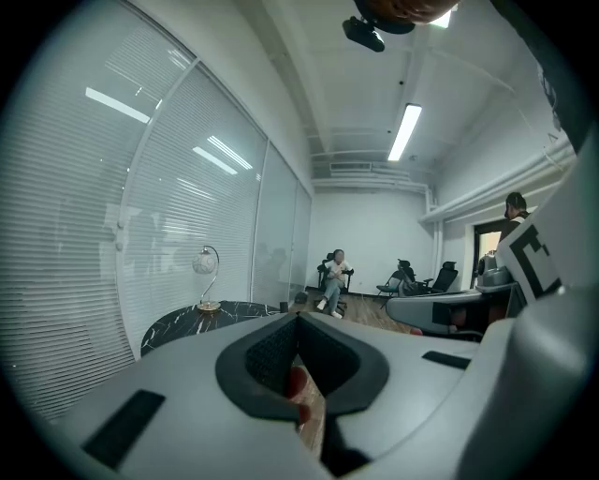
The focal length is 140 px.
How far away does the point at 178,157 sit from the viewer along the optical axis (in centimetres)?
60.9

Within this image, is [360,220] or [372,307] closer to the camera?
[372,307]

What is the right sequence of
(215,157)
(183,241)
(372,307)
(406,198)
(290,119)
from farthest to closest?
(406,198) → (372,307) → (290,119) → (215,157) → (183,241)

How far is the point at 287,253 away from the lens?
225.6 cm

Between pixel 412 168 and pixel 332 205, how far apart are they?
2216 mm

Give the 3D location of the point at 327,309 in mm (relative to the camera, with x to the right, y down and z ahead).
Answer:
(494, 1281, 2398)

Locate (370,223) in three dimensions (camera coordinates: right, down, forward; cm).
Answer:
(169.8, -39.1, 320.4)

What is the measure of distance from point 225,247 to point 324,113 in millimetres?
2586

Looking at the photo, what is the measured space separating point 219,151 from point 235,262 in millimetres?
915

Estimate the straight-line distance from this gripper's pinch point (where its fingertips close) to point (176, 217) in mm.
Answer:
934

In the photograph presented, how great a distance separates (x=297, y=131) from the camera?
2.224 metres

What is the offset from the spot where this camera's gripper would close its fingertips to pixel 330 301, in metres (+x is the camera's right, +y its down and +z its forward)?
(0.504, 0.972, 2.098)

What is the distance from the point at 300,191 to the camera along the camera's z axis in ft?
8.859

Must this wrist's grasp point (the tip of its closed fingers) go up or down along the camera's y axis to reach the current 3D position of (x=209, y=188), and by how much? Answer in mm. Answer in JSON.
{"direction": "up", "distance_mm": 412}

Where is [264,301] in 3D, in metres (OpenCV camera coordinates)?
(-0.436, 0.757, 1.623)

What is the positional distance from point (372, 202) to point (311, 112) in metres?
2.419

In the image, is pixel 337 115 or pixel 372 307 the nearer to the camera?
pixel 337 115

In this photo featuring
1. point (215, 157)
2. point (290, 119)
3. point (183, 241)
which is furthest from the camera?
point (290, 119)

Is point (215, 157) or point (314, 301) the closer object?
point (215, 157)

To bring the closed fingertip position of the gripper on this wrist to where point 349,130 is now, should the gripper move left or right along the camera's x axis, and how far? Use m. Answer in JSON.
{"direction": "right", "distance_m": 0.975}

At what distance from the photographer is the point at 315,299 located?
9.546 feet

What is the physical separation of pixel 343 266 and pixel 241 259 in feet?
5.863

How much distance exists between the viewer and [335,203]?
3.464 meters

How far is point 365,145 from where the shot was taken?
2.617m

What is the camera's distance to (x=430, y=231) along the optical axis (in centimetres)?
278.9

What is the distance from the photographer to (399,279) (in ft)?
8.643

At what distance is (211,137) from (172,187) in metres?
0.493
